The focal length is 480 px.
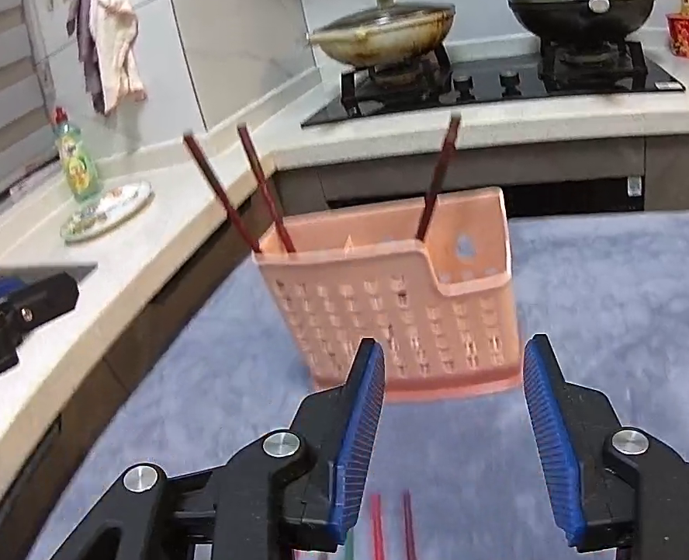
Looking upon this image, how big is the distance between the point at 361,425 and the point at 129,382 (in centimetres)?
58.9

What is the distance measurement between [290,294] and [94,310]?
1.085ft

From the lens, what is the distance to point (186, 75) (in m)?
0.871

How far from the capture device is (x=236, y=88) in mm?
1013

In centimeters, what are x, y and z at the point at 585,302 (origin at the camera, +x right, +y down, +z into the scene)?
(22.5, 2.5, 41.3)

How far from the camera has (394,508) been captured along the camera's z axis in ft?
1.026

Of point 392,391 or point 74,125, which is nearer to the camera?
point 392,391

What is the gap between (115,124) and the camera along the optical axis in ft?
3.292

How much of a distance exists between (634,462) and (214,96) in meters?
1.029

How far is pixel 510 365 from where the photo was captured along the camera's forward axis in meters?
0.359

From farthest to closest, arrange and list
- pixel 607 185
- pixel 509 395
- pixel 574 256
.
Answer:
pixel 607 185 > pixel 574 256 > pixel 509 395

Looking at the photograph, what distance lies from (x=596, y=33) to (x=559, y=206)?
14.31 inches

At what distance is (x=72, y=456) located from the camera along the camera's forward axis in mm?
487

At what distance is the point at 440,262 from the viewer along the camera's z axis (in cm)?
37.1

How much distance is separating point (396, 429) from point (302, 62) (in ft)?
3.892

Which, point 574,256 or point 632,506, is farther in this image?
point 574,256

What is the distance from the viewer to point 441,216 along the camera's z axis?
35.7cm

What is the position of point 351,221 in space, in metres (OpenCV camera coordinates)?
(0.006, -0.046, 0.383)

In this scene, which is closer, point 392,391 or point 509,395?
point 509,395

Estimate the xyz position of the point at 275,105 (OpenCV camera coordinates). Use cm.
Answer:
(-18.8, -42.9, 115.0)

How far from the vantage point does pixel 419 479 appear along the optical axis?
32.6cm

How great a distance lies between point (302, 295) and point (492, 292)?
0.459ft

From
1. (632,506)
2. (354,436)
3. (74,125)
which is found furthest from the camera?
(74,125)
